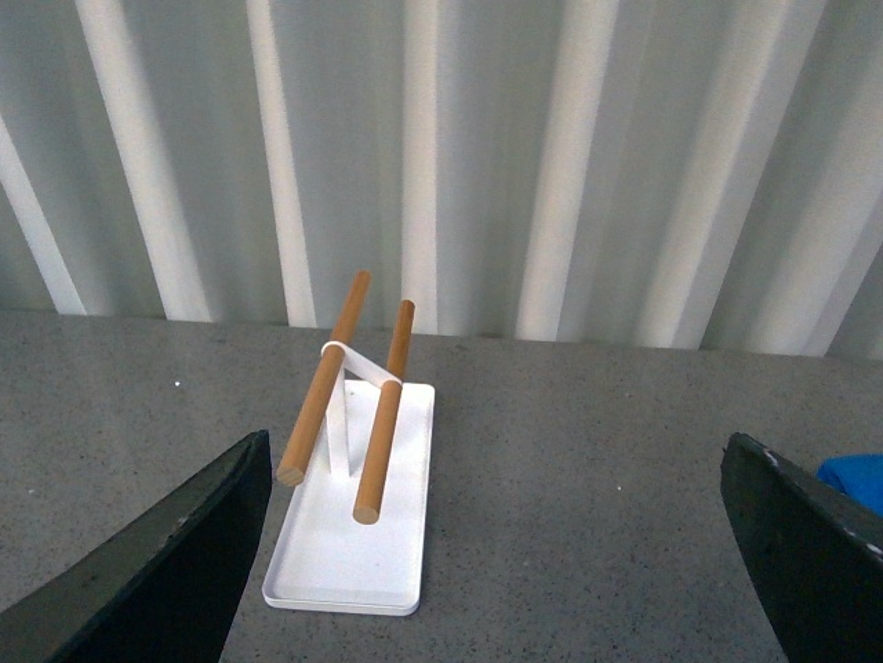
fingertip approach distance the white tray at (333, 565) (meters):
0.19
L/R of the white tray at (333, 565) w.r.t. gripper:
left
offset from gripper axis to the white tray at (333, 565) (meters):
left by 0.09 and down by 0.28
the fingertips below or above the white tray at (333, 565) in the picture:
above
